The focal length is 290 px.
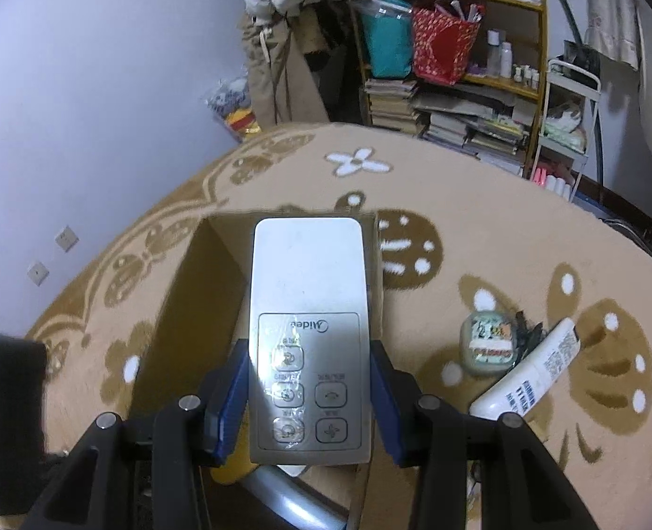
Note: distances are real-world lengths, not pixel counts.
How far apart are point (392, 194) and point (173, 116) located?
106.7cm

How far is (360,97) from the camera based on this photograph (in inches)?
39.67

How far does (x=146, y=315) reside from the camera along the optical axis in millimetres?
301

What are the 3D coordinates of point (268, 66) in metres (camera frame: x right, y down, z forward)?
(-0.205, -0.754, 0.897)

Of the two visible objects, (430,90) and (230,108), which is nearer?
(430,90)

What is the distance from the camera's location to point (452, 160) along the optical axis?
1.326ft

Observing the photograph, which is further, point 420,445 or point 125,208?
point 125,208

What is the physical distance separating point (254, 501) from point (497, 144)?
1.154 meters

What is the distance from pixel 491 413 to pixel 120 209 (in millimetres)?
1298

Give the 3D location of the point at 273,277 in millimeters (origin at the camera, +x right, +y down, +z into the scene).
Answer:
(-21, 5, 113)

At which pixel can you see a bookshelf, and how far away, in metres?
[503,82], 0.685 metres

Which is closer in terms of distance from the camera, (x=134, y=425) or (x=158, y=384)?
(x=134, y=425)

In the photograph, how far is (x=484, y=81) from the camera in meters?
0.705

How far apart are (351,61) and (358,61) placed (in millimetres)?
53

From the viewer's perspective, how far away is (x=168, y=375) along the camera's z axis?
16.9 centimetres

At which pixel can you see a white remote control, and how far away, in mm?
(309, 327), 106 mm

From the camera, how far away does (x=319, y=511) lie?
14.8 centimetres

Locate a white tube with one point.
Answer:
(528, 372)

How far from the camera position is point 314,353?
102 millimetres

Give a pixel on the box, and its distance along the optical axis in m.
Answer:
(197, 289), 0.209 m

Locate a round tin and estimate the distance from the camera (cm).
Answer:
[489, 344], 20.7 cm

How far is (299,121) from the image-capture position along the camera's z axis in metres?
1.101
